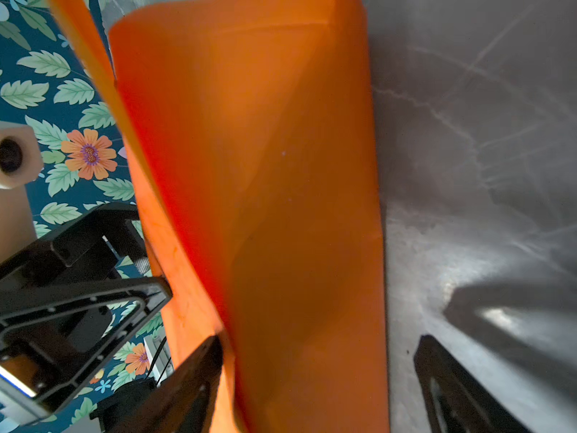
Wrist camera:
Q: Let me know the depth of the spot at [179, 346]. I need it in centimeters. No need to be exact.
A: 17cm
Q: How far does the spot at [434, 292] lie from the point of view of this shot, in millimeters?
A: 97mm
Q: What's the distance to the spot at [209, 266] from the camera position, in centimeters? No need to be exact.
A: 8cm
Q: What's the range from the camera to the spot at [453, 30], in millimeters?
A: 72mm
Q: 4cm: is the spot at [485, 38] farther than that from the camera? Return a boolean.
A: true
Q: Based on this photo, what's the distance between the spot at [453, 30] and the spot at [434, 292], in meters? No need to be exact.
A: 0.09m
